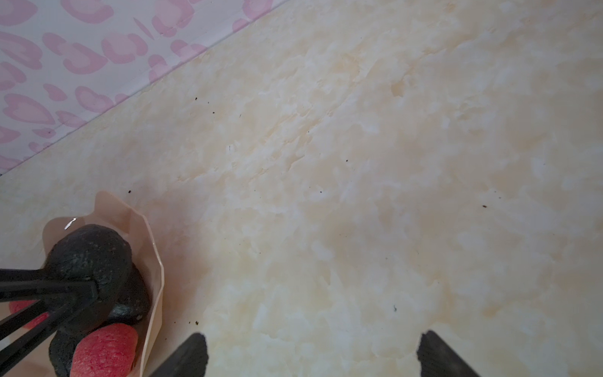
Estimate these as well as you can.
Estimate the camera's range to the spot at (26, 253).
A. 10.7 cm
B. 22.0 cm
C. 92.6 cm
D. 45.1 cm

D

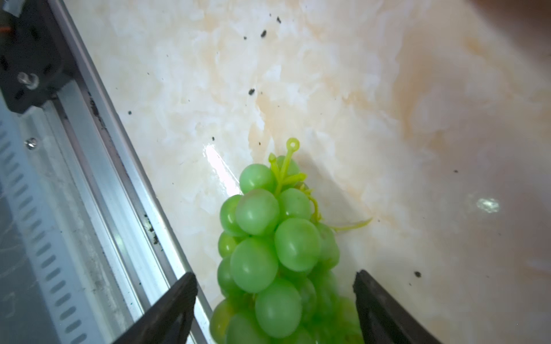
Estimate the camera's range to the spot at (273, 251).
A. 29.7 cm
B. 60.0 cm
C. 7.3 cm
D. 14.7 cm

C

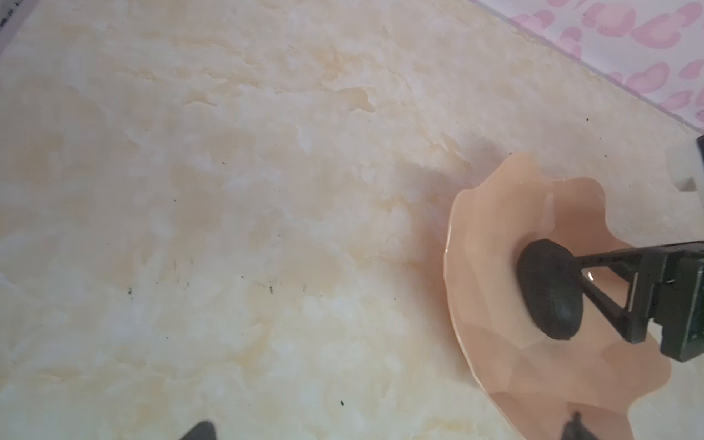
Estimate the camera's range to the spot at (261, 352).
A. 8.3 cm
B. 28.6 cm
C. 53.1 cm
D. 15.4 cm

B

